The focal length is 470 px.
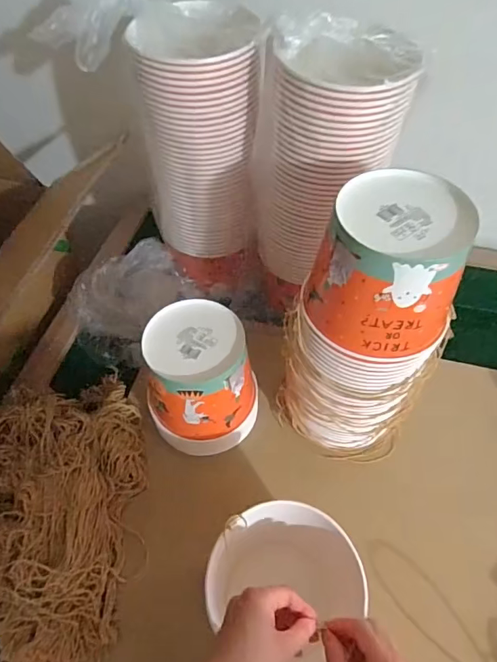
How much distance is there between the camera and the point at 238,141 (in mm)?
623

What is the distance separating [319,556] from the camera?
0.590 m

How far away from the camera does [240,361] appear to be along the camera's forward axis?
583 millimetres

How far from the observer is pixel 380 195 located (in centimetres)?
46.7

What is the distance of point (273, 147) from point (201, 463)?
43.7cm

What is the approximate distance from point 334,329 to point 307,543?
28.0 cm

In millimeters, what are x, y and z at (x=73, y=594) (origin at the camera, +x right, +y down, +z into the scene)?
(-206, 310, 538)

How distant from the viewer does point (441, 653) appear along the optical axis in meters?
0.550

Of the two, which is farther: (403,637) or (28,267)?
(28,267)

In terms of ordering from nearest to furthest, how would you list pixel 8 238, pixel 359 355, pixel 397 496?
pixel 359 355 < pixel 397 496 < pixel 8 238

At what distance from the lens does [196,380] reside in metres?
0.565

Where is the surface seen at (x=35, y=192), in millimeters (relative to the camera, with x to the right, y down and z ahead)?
(-357, -232, 784)

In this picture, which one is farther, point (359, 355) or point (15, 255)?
point (15, 255)

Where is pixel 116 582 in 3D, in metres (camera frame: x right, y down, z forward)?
(-0.166, 0.316, 0.577)

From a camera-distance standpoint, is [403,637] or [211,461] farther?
[211,461]

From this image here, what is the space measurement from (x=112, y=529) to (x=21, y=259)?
18.55 inches

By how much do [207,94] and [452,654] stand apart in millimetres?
720

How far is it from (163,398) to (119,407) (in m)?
0.130

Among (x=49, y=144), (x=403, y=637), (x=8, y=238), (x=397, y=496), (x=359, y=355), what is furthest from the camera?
(x=49, y=144)

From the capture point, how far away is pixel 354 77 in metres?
0.526

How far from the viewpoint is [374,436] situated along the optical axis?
673mm

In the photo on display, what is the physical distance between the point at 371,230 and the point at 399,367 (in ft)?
0.563

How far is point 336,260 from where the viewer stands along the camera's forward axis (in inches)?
18.05
